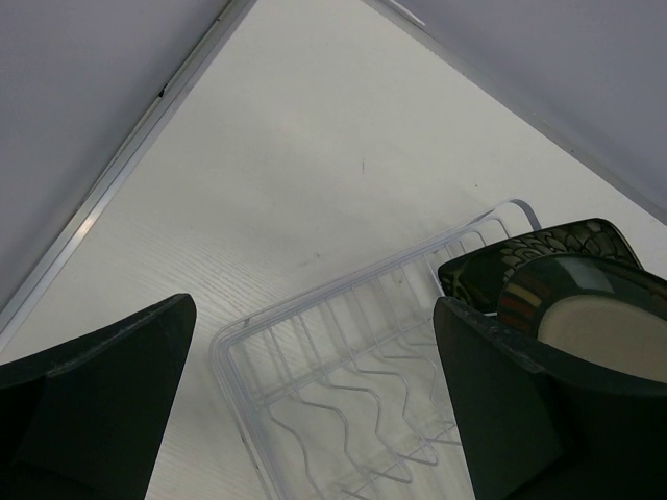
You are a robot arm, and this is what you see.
I'm checking: point (294,267) further than 30 centimetres from the camera? Write 1 for yes and 0 for no.
=> 1
I'm checking: the square black floral plate at (518,257) further than 22 centimetres from the camera? Write 1 for yes and 0 for no.
=> 1
I'm checking: point (210,221) further than 65 centimetres from the camera? Write 1 for yes and 0 for no.
=> 0
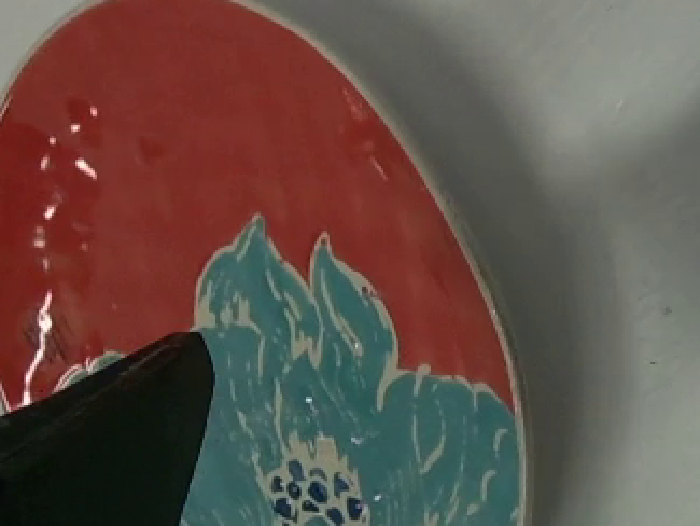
I'm checking: the red-and-teal plate at (250,367) further than 10 centimetres from the camera? Write 1 for yes and 0 for no.
=> 1
I'm checking: point (255,190) further than 50 centimetres from the camera? Write 1 for yes and 0 for no.
=> 0
I'm checking: point (26,328) further than 50 centimetres from the camera? Write 1 for yes and 0 for no.
=> 0
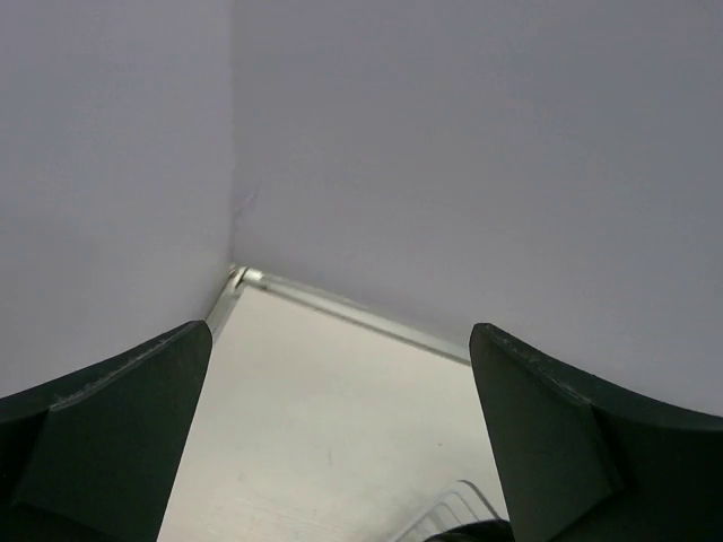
I'm checking: the rack at (452,503) further than 130 centimetres from the camera? Write 1 for yes and 0 for no.
=> 0
I'm checking: point (347,438) further than 87 centimetres from the camera? Write 1 for yes and 0 for no.
=> 0
I'm checking: point (526,134) further than 90 centimetres from the camera? Write 1 for yes and 0 for no.
=> 0
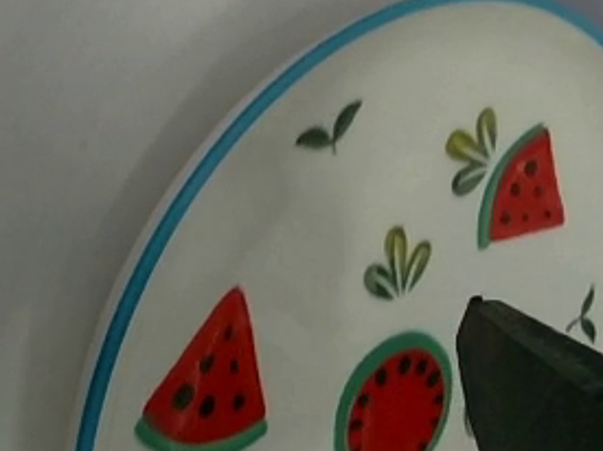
I'm checking: point (104,364) further than 6.9 centimetres from the camera? Write 1 for yes and 0 for no.
=> 1
I'm checking: point (270,79) further than 29 centimetres from the camera? Write 1 for yes and 0 for no.
=> 0
I'm checking: point (441,244) further than 30 centimetres from the camera? Write 1 for yes and 0 for no.
=> 0
